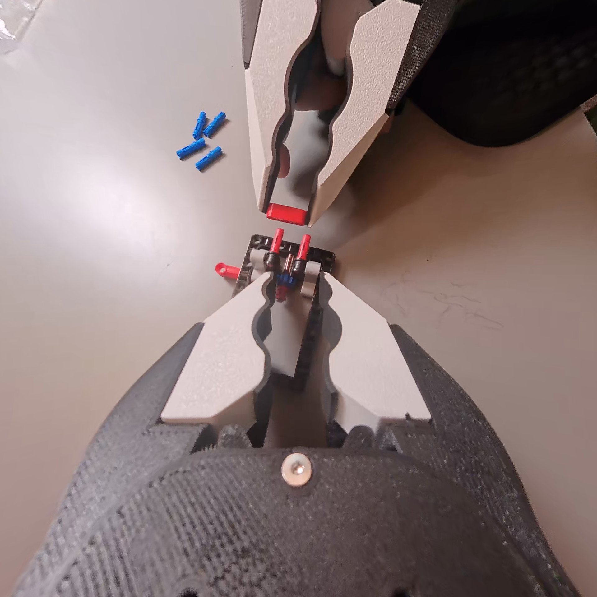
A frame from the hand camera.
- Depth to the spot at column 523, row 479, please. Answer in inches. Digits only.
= 5.3
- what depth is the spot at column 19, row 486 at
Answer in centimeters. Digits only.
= 13.2
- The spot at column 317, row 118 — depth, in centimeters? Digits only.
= 20.5
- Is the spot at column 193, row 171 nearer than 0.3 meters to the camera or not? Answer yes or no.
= yes
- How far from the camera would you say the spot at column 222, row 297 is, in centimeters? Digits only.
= 16.3
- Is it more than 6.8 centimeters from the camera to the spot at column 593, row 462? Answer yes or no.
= yes
